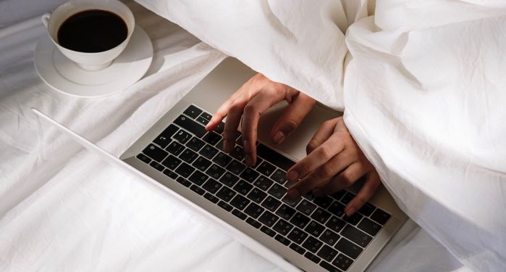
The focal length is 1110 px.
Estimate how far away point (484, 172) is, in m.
1.214
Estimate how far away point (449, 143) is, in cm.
122.0
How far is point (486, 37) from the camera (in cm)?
119.5
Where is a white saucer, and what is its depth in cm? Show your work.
Position in the image: (95, 79)
Edges: (37, 72), (150, 63)
Size in pixels = sqrt((150 - 37)**2 + (72 - 63)**2) = 113 px
True size ~ 14.5 cm
Depth = focal length * true size / size in pixels = 1110 * 14.5 / 113 = 142.4 cm
